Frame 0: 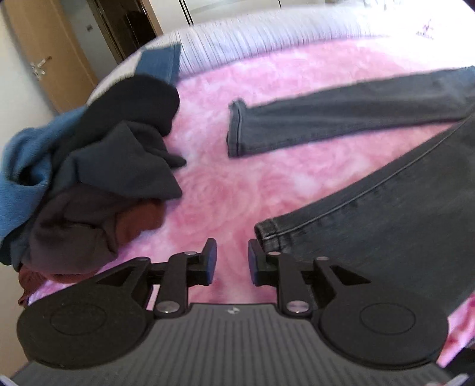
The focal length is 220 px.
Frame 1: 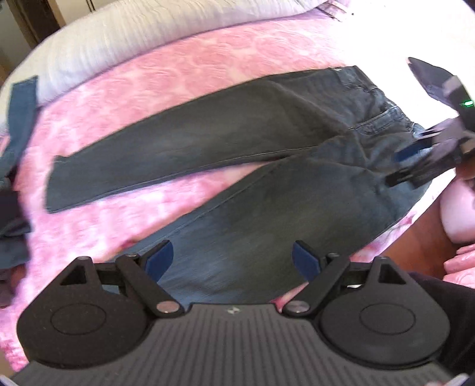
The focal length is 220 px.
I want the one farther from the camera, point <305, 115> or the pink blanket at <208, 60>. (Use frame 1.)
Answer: The pink blanket at <208, 60>.
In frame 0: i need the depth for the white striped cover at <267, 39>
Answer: 58.5 centimetres.
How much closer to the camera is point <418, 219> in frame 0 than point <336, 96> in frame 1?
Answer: 30.1 centimetres.
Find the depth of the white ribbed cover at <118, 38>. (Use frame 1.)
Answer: 50.1 centimetres.
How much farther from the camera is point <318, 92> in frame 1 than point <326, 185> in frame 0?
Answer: 23.8 centimetres.
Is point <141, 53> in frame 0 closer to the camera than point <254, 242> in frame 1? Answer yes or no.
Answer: No.
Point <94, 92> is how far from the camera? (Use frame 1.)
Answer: 52.0 centimetres.
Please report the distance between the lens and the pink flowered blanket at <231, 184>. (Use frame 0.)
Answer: 26.7 centimetres.
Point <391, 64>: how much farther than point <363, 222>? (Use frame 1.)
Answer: 20.0 centimetres.
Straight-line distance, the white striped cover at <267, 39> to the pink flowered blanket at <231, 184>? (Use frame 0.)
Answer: 57.9 centimetres.
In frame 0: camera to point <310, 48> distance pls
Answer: 56.8 centimetres.
